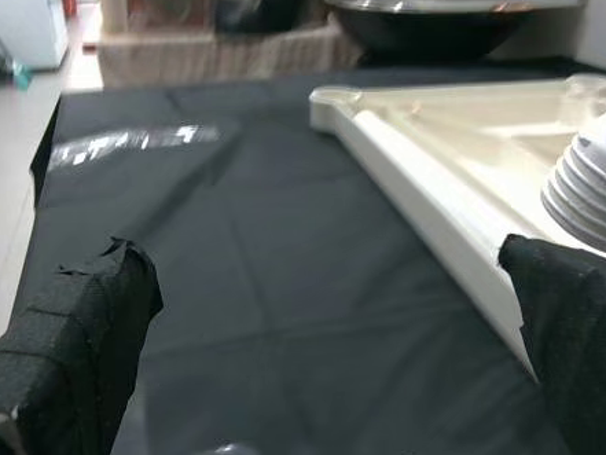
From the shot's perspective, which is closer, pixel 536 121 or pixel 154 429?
pixel 154 429

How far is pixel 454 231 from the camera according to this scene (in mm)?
365

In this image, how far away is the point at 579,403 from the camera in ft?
0.266

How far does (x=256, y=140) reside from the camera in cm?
58.1

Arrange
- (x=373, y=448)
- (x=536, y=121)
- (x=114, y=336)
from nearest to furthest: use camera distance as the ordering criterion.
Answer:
1. (x=114, y=336)
2. (x=373, y=448)
3. (x=536, y=121)

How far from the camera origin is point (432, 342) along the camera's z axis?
1.036 feet

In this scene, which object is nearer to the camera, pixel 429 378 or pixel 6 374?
pixel 6 374

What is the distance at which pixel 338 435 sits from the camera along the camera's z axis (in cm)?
26.3

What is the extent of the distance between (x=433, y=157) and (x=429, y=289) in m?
0.145

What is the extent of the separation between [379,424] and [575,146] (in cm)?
15.2

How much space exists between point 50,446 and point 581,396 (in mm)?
71

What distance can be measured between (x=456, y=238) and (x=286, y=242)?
0.395 feet

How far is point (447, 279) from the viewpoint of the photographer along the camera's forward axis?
14.45 inches

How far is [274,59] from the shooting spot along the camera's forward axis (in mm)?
1163

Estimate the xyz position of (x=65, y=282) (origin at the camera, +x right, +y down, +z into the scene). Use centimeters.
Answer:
(-3.5, 0.8, 8.3)

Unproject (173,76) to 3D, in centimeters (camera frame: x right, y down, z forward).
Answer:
(-26.4, -30.9, 112.7)

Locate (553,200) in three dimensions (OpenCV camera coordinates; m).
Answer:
(0.103, -0.012, 0.233)

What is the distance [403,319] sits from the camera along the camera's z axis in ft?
1.094

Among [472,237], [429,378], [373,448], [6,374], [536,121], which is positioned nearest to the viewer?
[6,374]

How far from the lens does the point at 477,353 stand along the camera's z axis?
0.307 meters

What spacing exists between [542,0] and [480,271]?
71.8cm

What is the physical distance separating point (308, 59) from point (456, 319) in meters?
0.948
